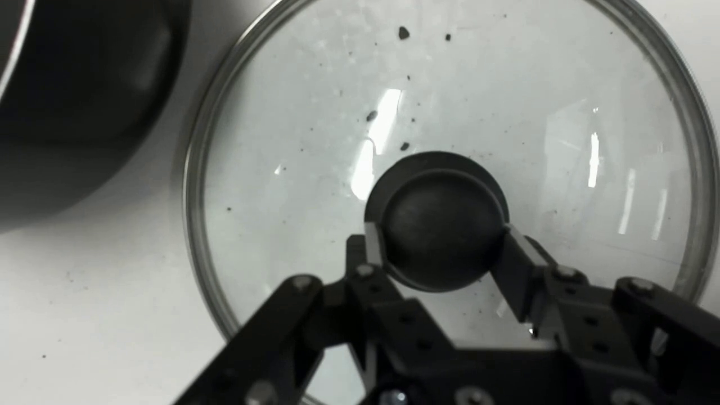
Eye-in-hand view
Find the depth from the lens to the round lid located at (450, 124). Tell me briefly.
205 mm from the camera.
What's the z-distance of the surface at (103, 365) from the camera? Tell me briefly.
The surface at (103, 365) sits about 245 mm away.
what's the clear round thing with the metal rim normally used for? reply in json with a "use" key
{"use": "covering a pot or pan while cooking"}
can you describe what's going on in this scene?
a black gripper has its jaws on either side of the dark knob of a clear glass lid with a metal rim. the lid is on a white surface with a few dark specks around, and part of a dark, shiny pot-like object shows at the upper left.
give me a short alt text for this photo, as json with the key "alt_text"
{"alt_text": "a robot gripper at the black knob of a round glass lid on a white surface"}
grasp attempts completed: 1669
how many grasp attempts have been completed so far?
1669 grasp attempts
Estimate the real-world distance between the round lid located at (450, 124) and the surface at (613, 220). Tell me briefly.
About 93 mm apart.
